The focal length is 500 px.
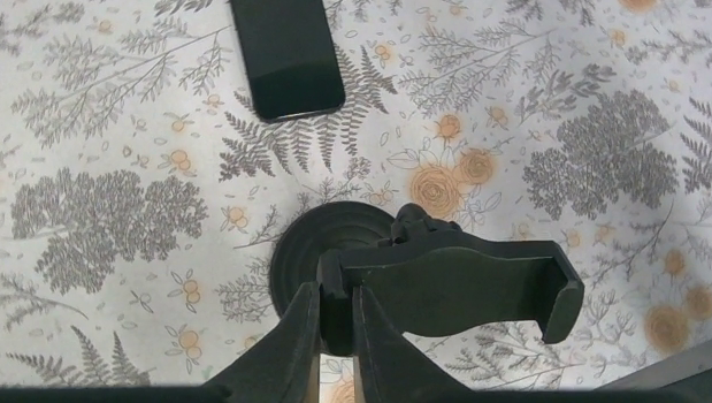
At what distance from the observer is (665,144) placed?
1.436 ft

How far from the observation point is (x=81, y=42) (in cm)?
37.3

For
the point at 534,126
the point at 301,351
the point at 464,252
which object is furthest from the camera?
the point at 534,126

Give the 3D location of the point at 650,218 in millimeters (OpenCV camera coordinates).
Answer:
(248, 14, 419)

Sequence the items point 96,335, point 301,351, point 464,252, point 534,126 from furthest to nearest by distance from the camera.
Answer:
point 534,126, point 96,335, point 464,252, point 301,351

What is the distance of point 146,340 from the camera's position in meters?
0.332

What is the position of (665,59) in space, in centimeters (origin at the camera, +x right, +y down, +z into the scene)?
(28.0, -12.8, 45.8)

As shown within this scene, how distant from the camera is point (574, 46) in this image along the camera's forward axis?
44.5cm

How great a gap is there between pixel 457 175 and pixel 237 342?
21.1 centimetres

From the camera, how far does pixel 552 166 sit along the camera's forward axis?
0.415 m

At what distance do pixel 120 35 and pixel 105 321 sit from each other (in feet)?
0.704

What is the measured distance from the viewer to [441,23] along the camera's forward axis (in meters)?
0.428

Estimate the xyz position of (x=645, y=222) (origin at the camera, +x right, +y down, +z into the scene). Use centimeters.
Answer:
(24.4, 1.8, 41.7)

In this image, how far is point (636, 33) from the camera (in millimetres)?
459

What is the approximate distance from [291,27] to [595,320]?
1.097 ft

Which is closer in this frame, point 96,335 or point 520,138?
point 96,335

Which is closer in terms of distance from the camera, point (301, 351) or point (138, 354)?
point (301, 351)

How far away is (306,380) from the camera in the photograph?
7.9 cm

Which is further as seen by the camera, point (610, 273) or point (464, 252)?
point (610, 273)

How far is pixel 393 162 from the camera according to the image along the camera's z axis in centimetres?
39.2

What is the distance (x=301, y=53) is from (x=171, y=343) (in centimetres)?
23.7

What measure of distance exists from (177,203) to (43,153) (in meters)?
0.101

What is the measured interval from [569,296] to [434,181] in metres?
0.252
